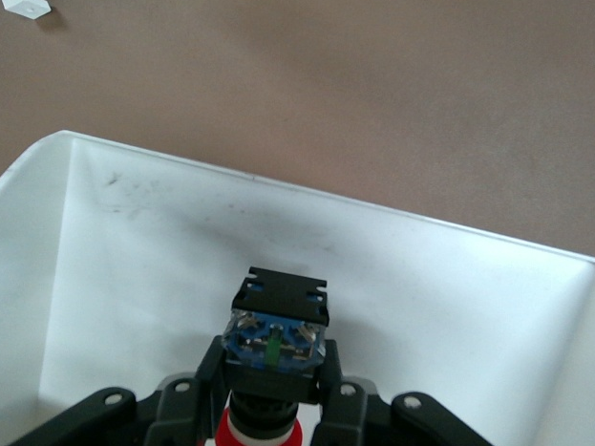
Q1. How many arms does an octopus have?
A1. An octopus has eight arms.

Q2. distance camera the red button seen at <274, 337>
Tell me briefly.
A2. The depth of the red button seen at <274, 337> is 13.6 centimeters.

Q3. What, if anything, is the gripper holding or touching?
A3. A black, red and clear-blue switch-like component

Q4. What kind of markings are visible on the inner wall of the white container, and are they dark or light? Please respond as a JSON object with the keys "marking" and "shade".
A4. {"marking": "smudges", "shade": "dark"}

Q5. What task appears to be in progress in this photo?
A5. The gripper appears to be picking up or placing an item at a white container.

